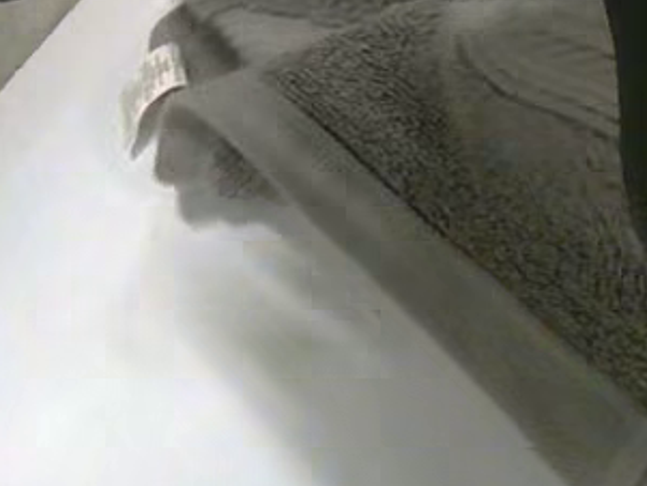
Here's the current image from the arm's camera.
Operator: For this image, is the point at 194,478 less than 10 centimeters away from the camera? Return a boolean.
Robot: False
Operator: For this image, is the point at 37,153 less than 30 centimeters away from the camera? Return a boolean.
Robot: False
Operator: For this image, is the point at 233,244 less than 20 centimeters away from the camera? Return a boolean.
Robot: False
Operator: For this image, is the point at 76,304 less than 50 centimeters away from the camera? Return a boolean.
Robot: True
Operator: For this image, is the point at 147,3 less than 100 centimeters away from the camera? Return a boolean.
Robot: True
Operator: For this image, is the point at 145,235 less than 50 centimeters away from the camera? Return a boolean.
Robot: True
